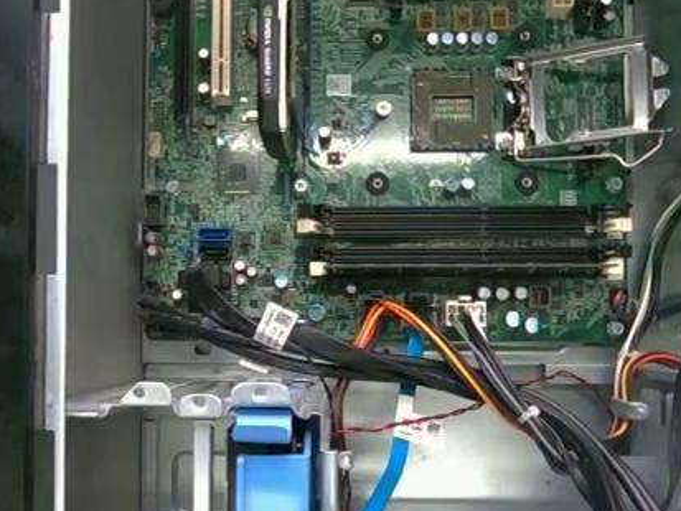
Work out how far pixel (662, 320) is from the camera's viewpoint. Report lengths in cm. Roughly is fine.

34 centimeters.

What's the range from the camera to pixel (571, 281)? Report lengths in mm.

335 millimeters.

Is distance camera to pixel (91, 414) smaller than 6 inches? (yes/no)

No.

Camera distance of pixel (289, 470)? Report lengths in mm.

186 millimeters.

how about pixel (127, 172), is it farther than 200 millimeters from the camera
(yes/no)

Yes.

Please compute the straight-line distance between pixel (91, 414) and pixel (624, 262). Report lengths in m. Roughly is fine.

0.27 meters.

